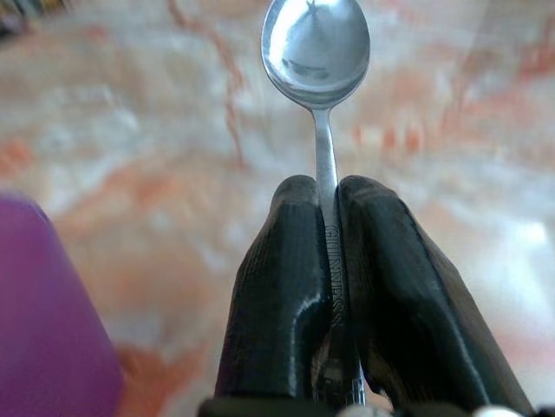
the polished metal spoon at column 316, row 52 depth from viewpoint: 13 centimeters
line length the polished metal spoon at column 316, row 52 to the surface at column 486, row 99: 26 centimeters
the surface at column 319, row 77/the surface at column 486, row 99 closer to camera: the surface at column 319, row 77
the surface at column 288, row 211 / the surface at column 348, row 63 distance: 8 centimeters
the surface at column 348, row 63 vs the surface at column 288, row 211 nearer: the surface at column 288, row 211
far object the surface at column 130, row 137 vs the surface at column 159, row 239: the surface at column 130, row 137
